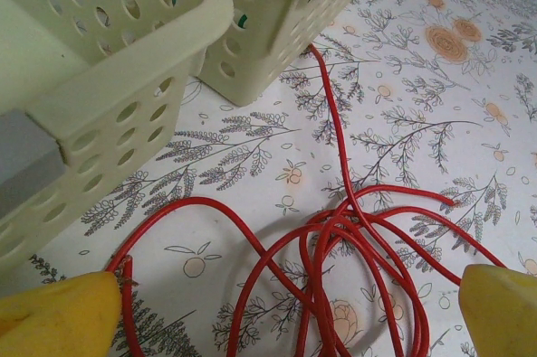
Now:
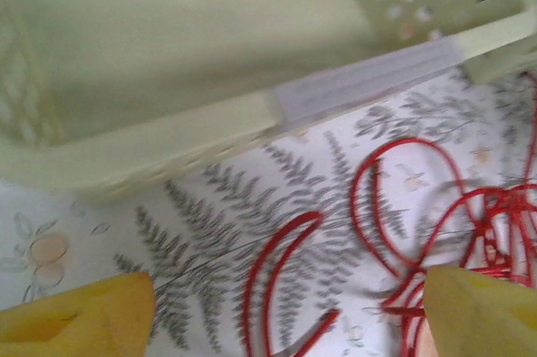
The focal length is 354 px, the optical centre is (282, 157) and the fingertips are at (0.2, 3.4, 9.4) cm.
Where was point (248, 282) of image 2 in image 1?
out of view
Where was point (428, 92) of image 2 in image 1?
[197, 123]
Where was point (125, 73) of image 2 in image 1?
out of view
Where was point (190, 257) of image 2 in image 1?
out of view
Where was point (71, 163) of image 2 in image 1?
out of view
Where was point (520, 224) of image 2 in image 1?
[363, 249]
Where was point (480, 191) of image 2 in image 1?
[295, 233]
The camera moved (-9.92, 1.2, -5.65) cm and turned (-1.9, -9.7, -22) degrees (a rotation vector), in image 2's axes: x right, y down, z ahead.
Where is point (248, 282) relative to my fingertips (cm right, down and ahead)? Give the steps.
In image 1: out of view, so can't triangulate
Depth ≈ 15.6 cm
Right of the camera = (x - centre x) × depth / focal length = (248 - 282) × 15.6 / 354 = -1.5 cm
Down from the camera = (y - centre y) × depth / focal length = (282 - 157) × 15.6 / 354 = 5.5 cm
From the fingertips = (right, down, depth) - fingertips = (-1.5, 5.5, 15.6) - (0.2, 3.4, 9.4) = (-1.7, 2.1, 6.2) cm
If I closed now, would that point be between the fingertips? no
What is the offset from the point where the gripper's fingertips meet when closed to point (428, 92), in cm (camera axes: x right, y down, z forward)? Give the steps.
In image 1: (197, 123)
Lens distortion: small
Corrected for the turn = (197, 123) rotated by (1.9, 9.7, 22) degrees = (277, 95)
Disparity in x = 277 - 428 = -151 px
Pixels from centre = 277 - 282 = -5 px
Depth = (focal length × move right - pixels from centre × move ahead) / disparity = (354 × (-9.92) - (-5) × (-5.65)) / (-151) = (-3511.68 - 28.25) / (-151) = -3539.93 / (-151) = 23.4 cm
Right of the camera ≈ 9.8 cm
Down from the camera ≈ -4.4 cm
From the fingertips = (right, down, depth) - fingertips = (9.8, -4.4, 23.4) - (0.2, 3.4, 9.4) = (9.6, -7.8, 14.0) cm
If I closed now, would that point be between the fingertips? no
